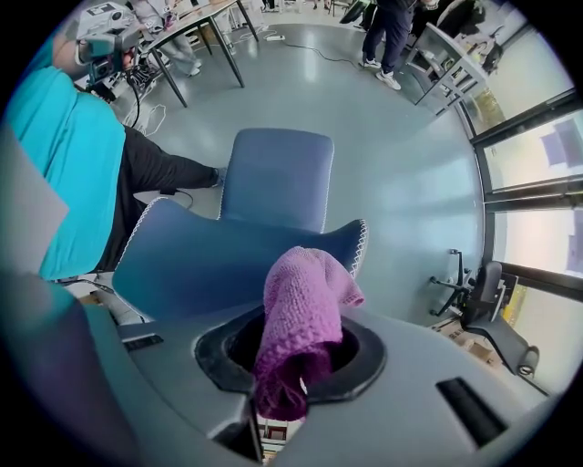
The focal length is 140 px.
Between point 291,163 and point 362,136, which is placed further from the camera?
point 362,136

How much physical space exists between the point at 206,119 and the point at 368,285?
1910mm

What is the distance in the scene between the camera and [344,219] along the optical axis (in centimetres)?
90.1

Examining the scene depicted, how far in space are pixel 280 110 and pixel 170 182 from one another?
94.3cm

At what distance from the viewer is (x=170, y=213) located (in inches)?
10.18

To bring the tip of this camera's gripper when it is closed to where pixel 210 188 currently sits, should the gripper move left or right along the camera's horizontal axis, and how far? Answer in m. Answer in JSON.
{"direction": "left", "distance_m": 0.600}

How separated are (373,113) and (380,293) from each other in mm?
1486

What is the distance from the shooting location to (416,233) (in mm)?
894

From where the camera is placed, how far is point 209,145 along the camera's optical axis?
881 millimetres

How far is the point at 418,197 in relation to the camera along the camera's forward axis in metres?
0.883

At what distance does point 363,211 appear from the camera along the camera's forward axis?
0.898 meters

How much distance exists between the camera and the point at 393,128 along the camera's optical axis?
85.1cm

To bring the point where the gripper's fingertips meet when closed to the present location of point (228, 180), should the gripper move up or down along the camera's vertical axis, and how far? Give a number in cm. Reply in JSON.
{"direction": "up", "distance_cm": 24.4}

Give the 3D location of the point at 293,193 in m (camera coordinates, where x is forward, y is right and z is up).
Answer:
(0.458, -0.002, 0.130)

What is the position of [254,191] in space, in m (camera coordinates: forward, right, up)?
(0.458, -0.138, 0.142)

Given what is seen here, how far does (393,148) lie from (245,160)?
1.142 meters

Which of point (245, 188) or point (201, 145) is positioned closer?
point (245, 188)

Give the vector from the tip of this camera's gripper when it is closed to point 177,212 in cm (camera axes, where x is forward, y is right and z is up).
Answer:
(16.9, -28.1, 10.2)

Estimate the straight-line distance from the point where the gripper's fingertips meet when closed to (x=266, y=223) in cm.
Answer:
36.8

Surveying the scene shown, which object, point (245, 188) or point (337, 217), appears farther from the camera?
point (337, 217)

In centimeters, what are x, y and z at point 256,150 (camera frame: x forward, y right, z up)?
(45.6, -14.0, 30.4)

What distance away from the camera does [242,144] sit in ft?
1.498

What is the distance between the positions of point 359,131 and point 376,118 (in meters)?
0.263

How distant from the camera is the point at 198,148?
2.887 feet

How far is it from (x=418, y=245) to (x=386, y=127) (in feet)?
3.353
